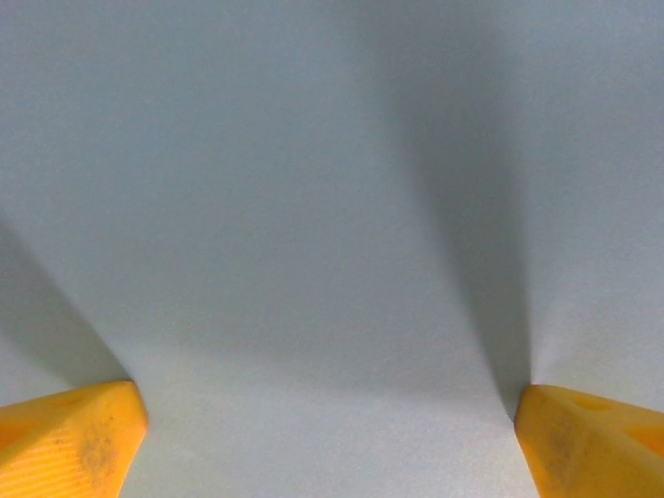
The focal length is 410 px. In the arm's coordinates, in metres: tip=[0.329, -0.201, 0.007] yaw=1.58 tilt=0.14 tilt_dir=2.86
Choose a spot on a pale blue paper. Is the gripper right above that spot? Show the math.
Pale blue paper: pixel (311, 208)
Where the gripper would land: (328, 401)
Offset right in the picture ~ -0.003 m
Offset up in the picture ~ 0.046 m
Picture right, in the arm's axes = (cos(yaw), sin(yaw)) = (cos(1.58), sin(1.58)) = (-0.009, 1.000)
Picture up, in the arm's axes = (-sin(yaw), cos(yaw)) = (-1.000, -0.009)
Move = offset right * picture right + offset up * picture up = -0.003 * (-0.009, 1.000) + 0.046 * (-1.000, -0.009) = (-0.046, -0.003) m
Target = tip + move = (0.329, -0.201) + (-0.046, -0.003) = (0.283, -0.204) m
Distance to move = sqrt((-0.046)**2 + (-0.003)**2) = 0.046 m
Lined up (within 0.02 m)? 0.046 >= 0.02, so no
